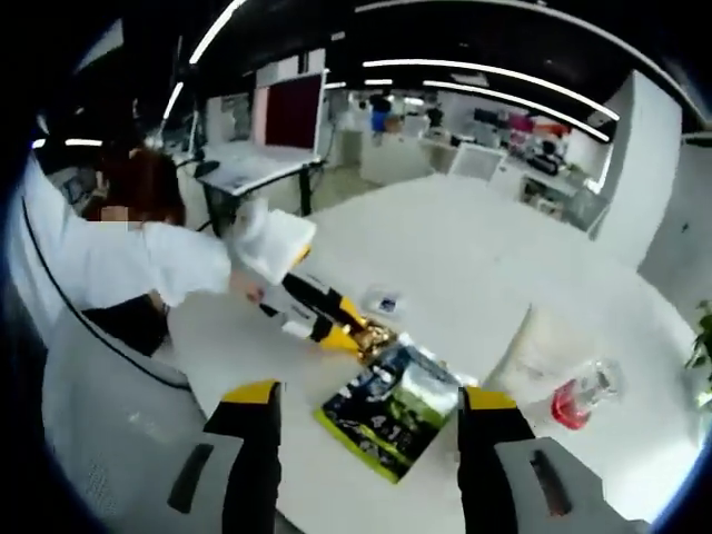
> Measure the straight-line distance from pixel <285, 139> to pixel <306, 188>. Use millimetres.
217 mm.
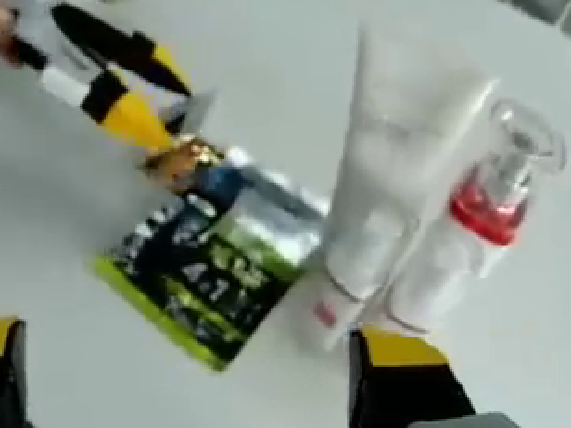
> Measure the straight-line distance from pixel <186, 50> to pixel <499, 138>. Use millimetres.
419 mm.
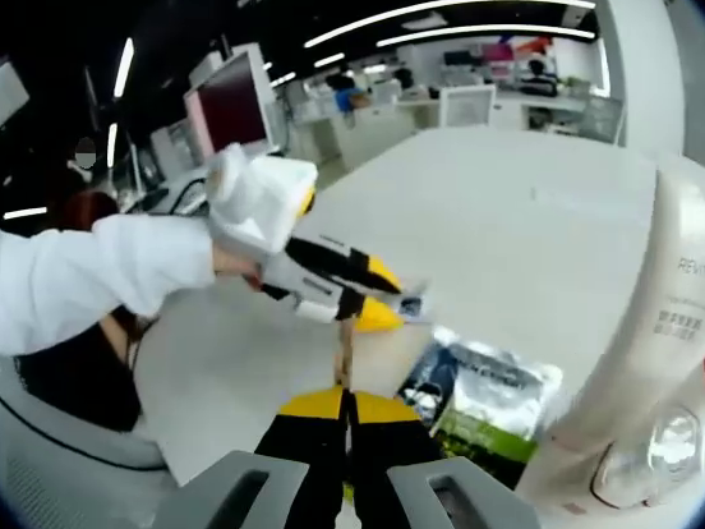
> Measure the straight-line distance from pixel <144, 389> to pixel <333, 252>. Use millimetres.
305 mm.
